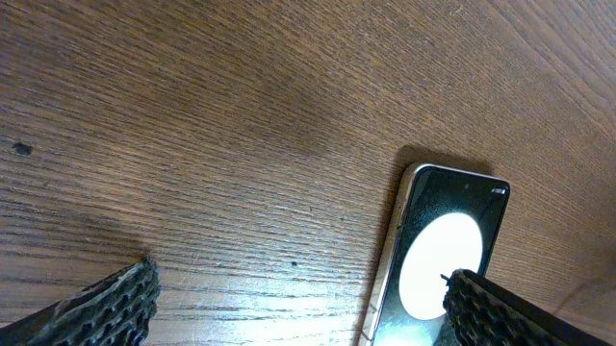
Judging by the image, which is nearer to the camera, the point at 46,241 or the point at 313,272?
the point at 46,241

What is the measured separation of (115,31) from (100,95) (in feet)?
0.06

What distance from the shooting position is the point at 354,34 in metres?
0.12

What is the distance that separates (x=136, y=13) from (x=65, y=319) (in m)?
0.08

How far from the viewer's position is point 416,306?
0.15m

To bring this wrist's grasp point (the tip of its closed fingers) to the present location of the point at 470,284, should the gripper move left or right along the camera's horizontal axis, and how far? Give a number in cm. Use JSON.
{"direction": "right", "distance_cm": 4.7}

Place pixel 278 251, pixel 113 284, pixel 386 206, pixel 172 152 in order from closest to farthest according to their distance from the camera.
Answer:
pixel 113 284
pixel 172 152
pixel 278 251
pixel 386 206

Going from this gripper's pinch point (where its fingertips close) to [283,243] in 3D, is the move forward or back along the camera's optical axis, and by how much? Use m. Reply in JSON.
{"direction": "forward", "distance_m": 0.026}

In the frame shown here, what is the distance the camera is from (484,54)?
0.15 meters

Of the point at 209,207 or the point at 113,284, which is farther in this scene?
the point at 209,207

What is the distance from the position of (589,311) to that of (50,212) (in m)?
0.38

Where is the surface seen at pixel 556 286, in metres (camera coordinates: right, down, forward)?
(0.188, 0.086, 0.235)

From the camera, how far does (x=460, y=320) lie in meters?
0.09

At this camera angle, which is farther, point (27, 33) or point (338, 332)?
point (338, 332)

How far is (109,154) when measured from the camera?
0.09 m

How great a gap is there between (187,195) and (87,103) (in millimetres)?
38

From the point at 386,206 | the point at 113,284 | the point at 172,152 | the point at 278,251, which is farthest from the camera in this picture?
the point at 386,206

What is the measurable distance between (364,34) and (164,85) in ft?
0.25

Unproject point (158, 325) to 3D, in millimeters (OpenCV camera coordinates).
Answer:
(-51, 52, 106)

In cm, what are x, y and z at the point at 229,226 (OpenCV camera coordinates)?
(-2.8, 1.9, 11.0)

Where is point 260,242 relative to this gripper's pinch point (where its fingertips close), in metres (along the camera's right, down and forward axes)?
(-0.017, -0.008, 0.022)

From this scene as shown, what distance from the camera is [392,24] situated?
0.412 feet

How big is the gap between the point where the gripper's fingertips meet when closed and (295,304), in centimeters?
4.0

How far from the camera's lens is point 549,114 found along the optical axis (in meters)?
0.19

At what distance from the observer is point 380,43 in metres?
0.12

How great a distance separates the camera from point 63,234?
0.291ft

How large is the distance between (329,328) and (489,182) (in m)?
0.10
